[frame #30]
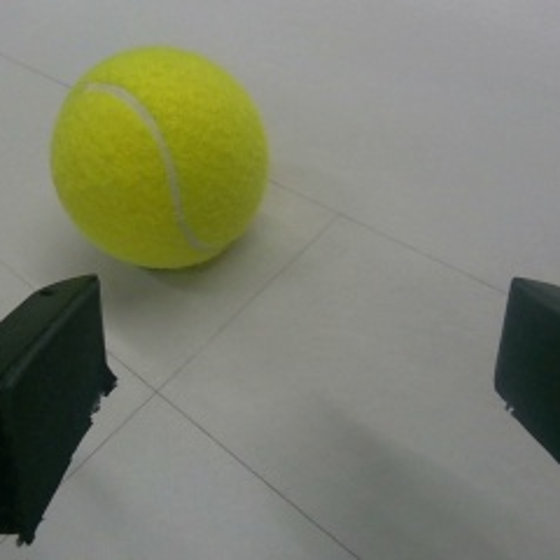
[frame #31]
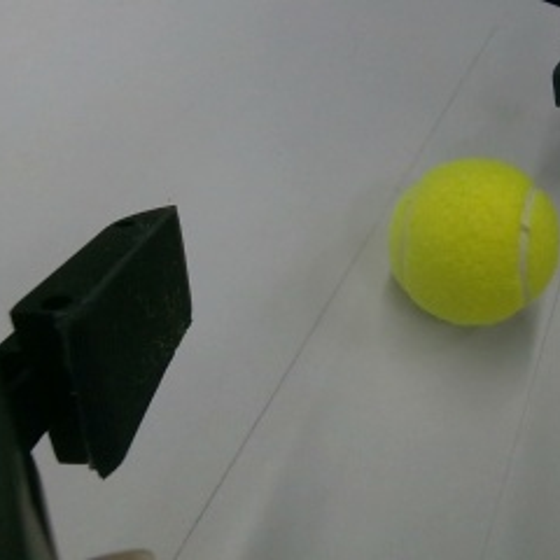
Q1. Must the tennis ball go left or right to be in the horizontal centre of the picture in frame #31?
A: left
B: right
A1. A: left

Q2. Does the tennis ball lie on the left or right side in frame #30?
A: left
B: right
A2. A: left

